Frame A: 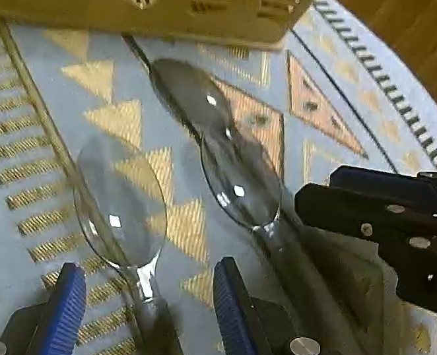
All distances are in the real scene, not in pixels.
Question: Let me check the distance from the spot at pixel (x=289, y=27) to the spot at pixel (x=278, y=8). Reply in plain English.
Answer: That's roughly 2.2 centimetres.

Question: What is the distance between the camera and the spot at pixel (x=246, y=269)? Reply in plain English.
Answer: I'd say 16.6 centimetres.

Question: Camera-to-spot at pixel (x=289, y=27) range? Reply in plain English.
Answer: Around 24.1 centimetres.

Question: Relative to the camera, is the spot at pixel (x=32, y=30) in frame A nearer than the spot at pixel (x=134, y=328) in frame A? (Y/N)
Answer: N

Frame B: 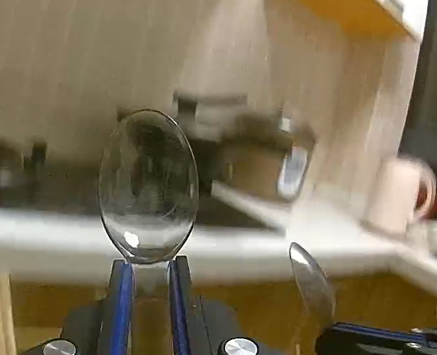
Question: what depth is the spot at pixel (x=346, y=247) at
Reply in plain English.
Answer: The camera is 89.8 centimetres from the spot at pixel (x=346, y=247).

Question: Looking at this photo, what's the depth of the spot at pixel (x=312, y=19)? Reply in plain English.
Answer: 143.4 centimetres from the camera.

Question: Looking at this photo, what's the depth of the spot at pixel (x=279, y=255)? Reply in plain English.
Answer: Looks like 72.4 centimetres.

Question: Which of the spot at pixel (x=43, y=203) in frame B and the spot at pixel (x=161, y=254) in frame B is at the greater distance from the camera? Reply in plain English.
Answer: The spot at pixel (x=43, y=203) in frame B, I'd say.

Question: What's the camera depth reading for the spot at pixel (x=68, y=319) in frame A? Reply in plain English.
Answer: It's about 9.7 centimetres away.

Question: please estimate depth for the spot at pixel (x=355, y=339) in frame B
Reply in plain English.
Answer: It's roughly 17.5 centimetres from the lens.

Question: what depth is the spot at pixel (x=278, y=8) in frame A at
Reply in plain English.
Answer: I'd say 22.2 centimetres.

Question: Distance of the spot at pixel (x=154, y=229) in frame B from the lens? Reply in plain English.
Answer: Approximately 13.4 centimetres.

